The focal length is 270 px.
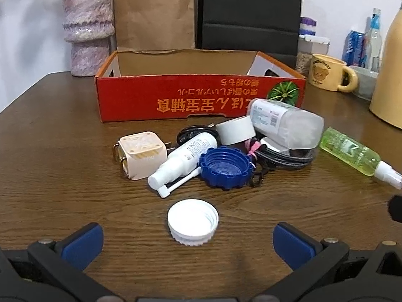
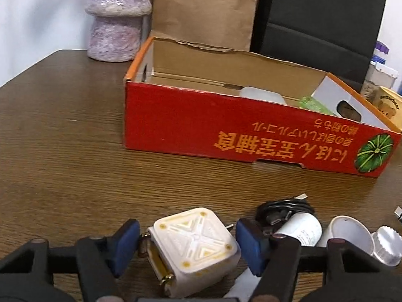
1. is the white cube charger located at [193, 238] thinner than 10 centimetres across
Yes.
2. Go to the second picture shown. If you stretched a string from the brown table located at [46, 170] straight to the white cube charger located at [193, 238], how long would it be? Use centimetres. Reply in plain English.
About 15.2 centimetres.
